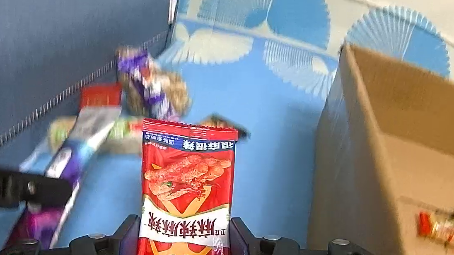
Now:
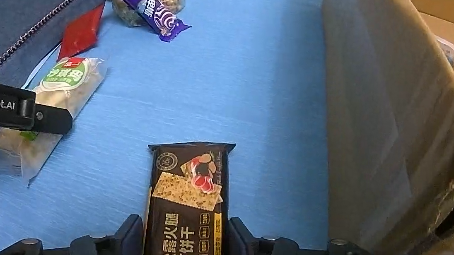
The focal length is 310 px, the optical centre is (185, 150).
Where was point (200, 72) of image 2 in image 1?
hidden
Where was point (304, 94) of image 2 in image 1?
[290, 217]
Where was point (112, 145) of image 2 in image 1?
hidden
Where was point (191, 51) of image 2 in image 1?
hidden
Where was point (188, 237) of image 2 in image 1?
out of view
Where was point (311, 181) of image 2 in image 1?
out of view
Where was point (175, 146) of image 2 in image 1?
out of view
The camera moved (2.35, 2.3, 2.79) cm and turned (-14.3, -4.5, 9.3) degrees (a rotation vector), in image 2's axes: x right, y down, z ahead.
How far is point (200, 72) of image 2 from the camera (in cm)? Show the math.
In image 1: hidden, so can't triangulate
Depth by eye ~ 26.4 cm
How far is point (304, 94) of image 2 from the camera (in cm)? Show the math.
In image 1: (290, 217)
Lens distortion: too large to triangulate
Depth by eye ~ 23.7 cm
